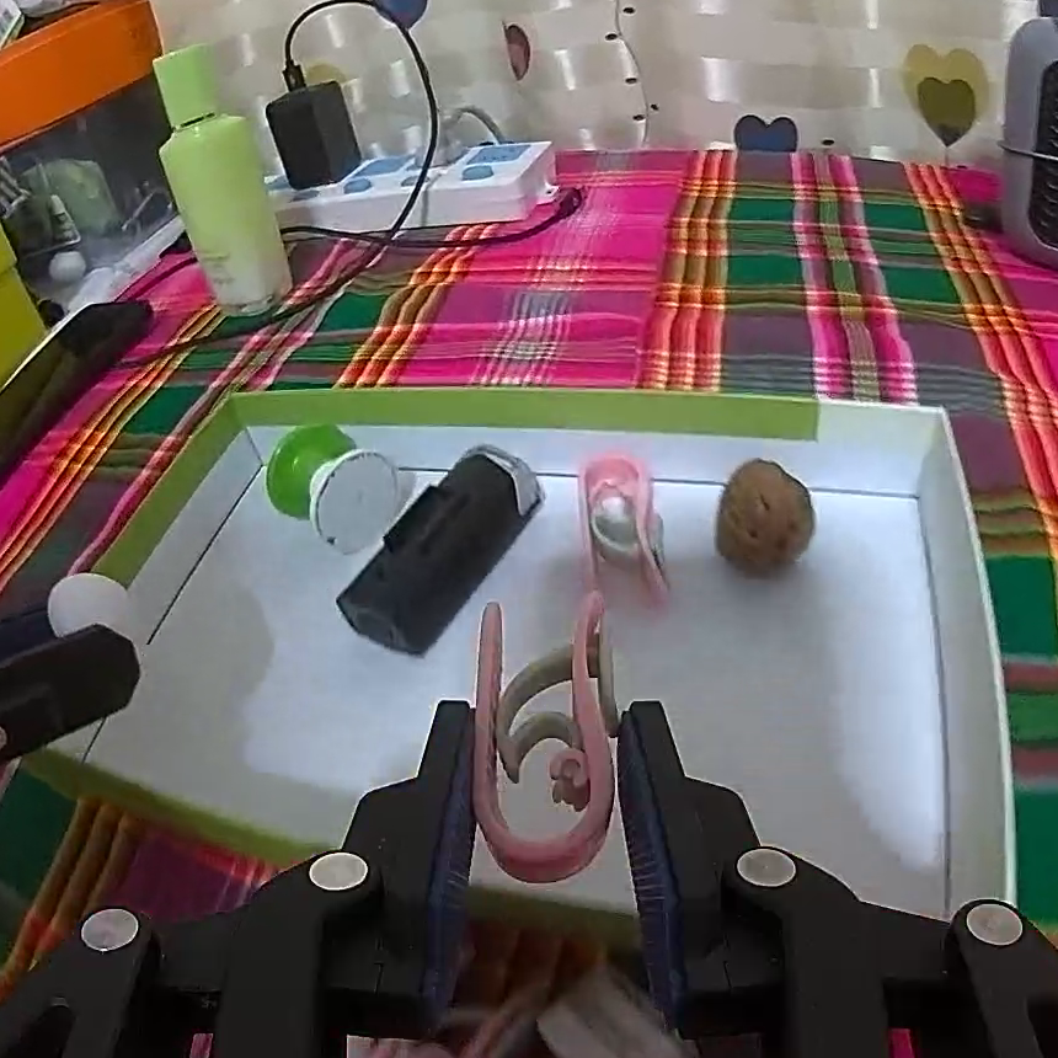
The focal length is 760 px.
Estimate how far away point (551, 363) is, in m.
0.29
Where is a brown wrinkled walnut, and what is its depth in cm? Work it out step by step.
Pixel: (768, 506)
Edge pixels: (734, 565), (793, 476)
Span in the image = √((793 - 734)² + (565 - 476)²) = 107 px
Actual span ≈ 2.8 cm
Depth = focal length × actual span / span in the image = 760 × 2.8 / 107 = 19.9 cm
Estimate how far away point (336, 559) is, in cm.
23.6
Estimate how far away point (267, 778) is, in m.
0.18
